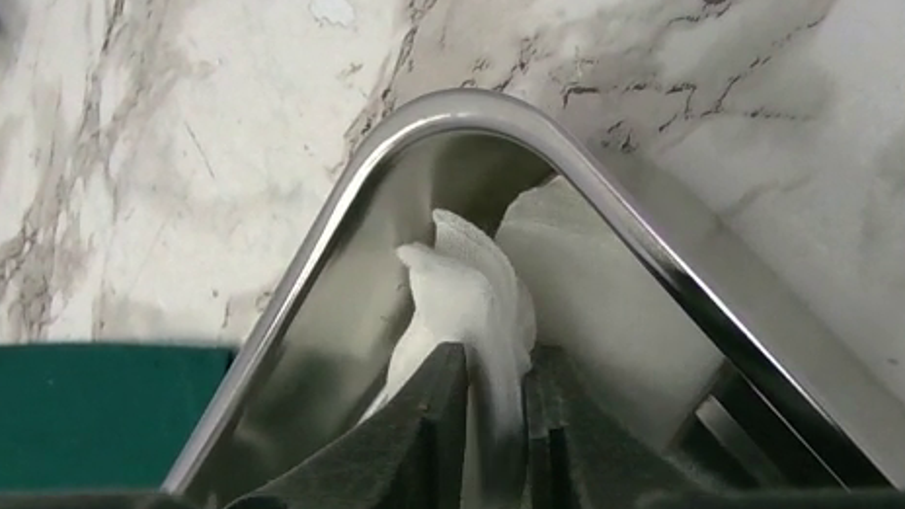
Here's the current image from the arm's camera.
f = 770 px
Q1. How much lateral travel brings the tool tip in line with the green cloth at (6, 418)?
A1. Looks like 20.5cm left.

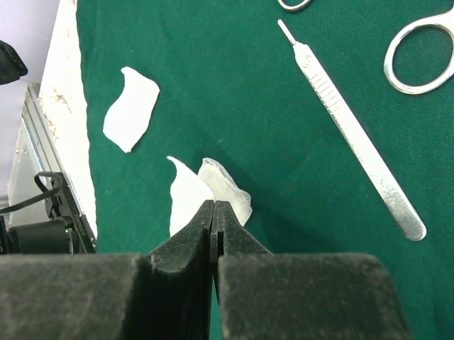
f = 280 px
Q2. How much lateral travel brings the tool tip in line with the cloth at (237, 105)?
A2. Looks like 1.3cm right.

